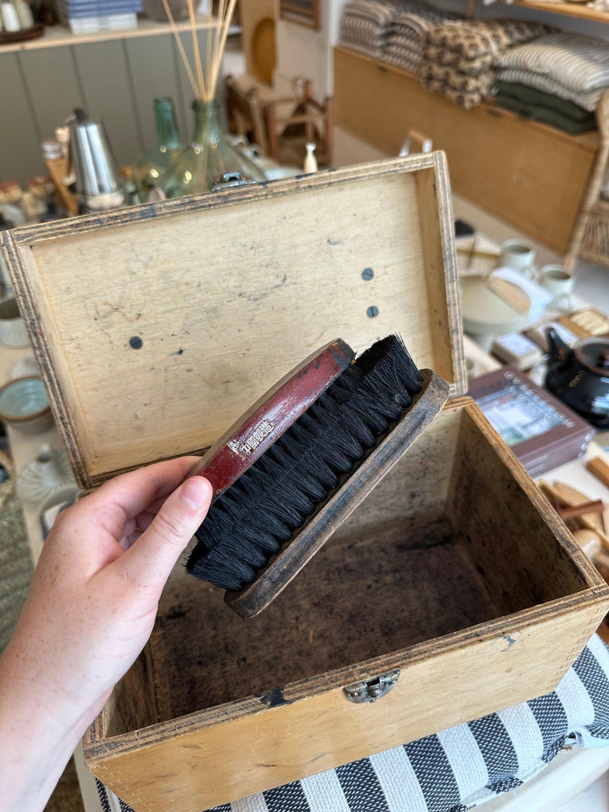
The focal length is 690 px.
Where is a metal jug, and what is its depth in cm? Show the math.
Location: (93, 166)
Edges: (79, 110), (105, 210)
Size in pixels = sqrt((105 - 79)**2 + (210 - 110)**2) = 103 px
Physical size ~ 20.3 cm
Distance = focal length * physical size / size in pixels = 690 * 20.3 / 103 = 136.0 cm
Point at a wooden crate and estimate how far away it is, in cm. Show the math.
Location: (473, 147)
Edges: (334, 69), (580, 200)
Size in pixels = sqrt((580 - 334)**2 + (200 - 69)**2) = 279 px
Physical size ~ 91.5 cm
Distance = focal length * physical size / size in pixels = 690 * 91.5 / 279 = 226.3 cm
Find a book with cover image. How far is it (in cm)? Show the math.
Location: (530, 419)
Edges: (475, 378), (577, 456)
Size in pixels = sqrt((577 - 475)**2 + (456 - 378)**2) = 128 px
Physical size ~ 19.7 cm
Distance = focal length * physical size / size in pixels = 690 * 19.7 / 128 = 106.2 cm
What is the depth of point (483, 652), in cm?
76.0
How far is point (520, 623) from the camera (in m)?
0.762
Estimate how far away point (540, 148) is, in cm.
203.1
